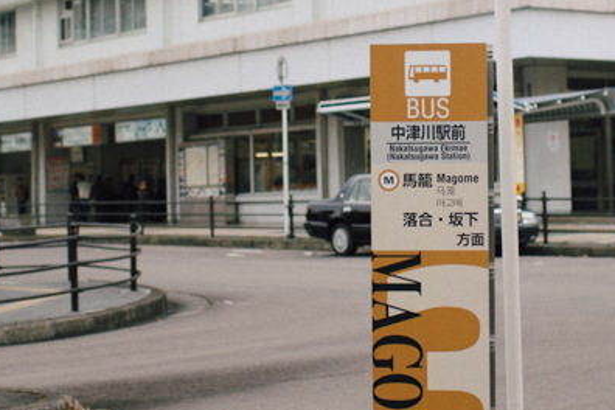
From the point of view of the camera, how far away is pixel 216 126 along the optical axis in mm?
39077

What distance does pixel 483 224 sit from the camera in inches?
186

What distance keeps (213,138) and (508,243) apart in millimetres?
34241

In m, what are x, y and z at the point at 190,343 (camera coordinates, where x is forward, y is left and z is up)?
(12.45, 1.23, -1.47)

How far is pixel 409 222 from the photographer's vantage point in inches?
188

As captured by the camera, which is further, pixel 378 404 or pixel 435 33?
pixel 435 33

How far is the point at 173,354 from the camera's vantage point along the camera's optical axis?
461 inches

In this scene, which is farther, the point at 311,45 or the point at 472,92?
the point at 311,45

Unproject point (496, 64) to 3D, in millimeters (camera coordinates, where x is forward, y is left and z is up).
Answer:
(4896, -806, 601)

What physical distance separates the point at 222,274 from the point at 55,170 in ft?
89.5

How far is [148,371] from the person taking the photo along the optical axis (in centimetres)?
1075

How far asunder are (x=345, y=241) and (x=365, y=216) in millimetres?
676

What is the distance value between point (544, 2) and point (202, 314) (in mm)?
15606

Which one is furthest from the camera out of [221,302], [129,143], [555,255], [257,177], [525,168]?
[129,143]

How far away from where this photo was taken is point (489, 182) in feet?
15.6

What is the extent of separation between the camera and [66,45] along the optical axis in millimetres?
42981

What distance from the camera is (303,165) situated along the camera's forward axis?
118 feet

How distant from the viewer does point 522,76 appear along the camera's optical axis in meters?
30.9

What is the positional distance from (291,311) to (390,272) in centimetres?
1004

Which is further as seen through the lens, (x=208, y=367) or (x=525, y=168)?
(x=525, y=168)

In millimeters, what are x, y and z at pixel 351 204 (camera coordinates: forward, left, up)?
(23515, -905, 19)

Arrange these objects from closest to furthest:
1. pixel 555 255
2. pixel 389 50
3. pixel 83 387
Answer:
pixel 389 50
pixel 83 387
pixel 555 255

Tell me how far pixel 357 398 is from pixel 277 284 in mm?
9149
